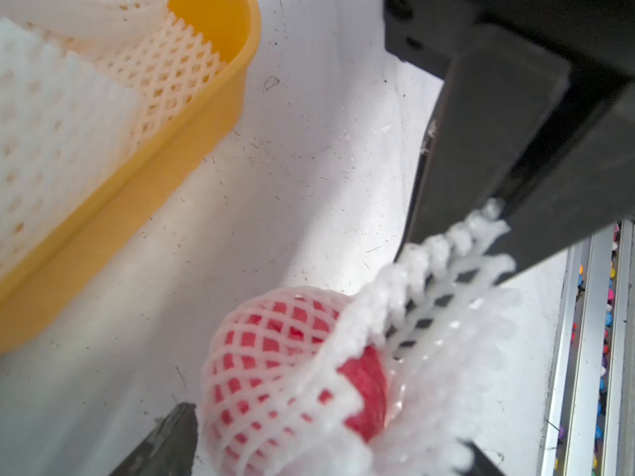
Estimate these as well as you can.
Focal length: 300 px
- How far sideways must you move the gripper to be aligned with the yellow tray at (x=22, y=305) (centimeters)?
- Left: 11.8 centimeters.
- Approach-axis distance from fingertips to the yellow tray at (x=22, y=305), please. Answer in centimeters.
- Around 3.6 centimeters.
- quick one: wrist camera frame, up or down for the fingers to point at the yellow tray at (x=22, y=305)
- Up.
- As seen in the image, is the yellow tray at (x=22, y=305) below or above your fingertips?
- Above.
